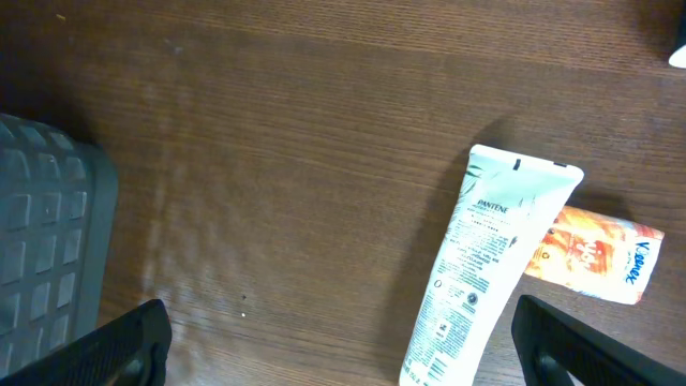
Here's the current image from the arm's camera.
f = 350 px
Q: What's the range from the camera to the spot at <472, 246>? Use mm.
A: 237 millimeters or so.
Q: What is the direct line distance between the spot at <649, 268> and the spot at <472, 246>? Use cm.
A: 11.4 centimeters or so.
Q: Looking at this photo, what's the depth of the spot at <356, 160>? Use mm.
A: 287 millimeters from the camera.
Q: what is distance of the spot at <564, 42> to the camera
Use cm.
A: Close to 25.7 centimeters.
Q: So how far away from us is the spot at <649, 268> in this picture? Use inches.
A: Around 8.9 inches.
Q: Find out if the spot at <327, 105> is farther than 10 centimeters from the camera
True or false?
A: True.
